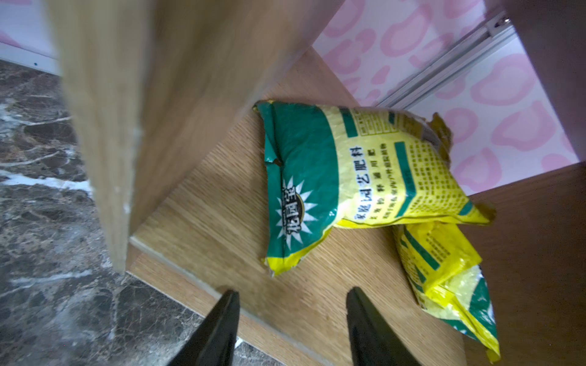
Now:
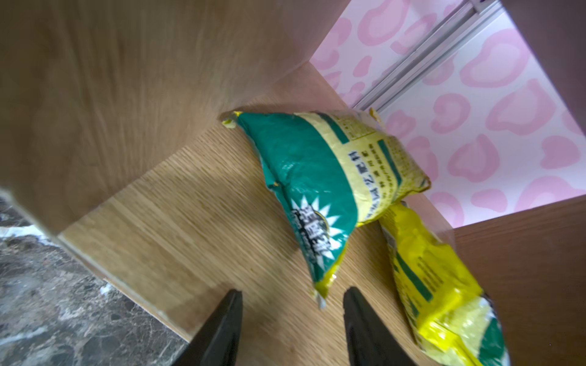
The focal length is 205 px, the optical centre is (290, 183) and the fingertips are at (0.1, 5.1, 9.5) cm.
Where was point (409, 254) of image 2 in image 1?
[418, 231]
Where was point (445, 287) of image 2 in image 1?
[451, 258]
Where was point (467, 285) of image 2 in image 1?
[470, 255]
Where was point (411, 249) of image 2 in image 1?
[420, 227]
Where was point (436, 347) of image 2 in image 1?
[438, 304]
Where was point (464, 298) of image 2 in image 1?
[466, 265]
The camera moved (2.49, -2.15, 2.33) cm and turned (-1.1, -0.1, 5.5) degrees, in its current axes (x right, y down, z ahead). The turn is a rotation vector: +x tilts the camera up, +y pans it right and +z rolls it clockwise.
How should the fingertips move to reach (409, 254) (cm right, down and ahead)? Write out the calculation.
In image 1: (418, 231)
Lens distortion: small
With the camera's turn undone = (418, 231) rotated by (1.1, 0.1, -5.5) degrees = (422, 214)
Parallax in y = 214 − 254 = -40 px
Pixels from centre = 214 − 183 = 31 px
Depth = (focal length × move down − pixels from centre × move ahead) / parallax = (205 × (-2.15) − 31 × 2.33) / (-40) = (-440.75 − 72.23) / (-40) = -512.98 / (-40) = 12.8 cm
Right of the camera ≈ 7.4 cm
Down from the camera ≈ 4.1 cm
Offset = (right, down, depth) − fingertips = (7.4, 4.1, 12.8) − (0.1, 5.1, 9.5) = (7.3, -1.0, 3.3) cm
Between the fingers? no
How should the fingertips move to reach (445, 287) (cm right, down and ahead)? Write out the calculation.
In image 1: (451, 258)
Lens distortion: small
With the camera's turn undone = (451, 258) rotated by (1.1, 0.1, -5.5) degrees = (457, 238)
Parallax in y = 238 − 287 = -49 px
Pixels from centre = 238 − 183 = 55 px
Depth = (focal length × move down − pixels from centre × move ahead) / parallax = (205 × (-2.15) − 55 × 2.33) / (-49) = (-440.75 − 128.15) / (-49) = -568.9 / (-49) = 11.6 cm
Right of the camera ≈ 8.7 cm
Down from the camera ≈ 5.5 cm
Offset = (right, down, depth) − fingertips = (8.7, 5.5, 11.6) − (0.1, 5.1, 9.5) = (8.6, 0.4, 2.1) cm
Between the fingers? no
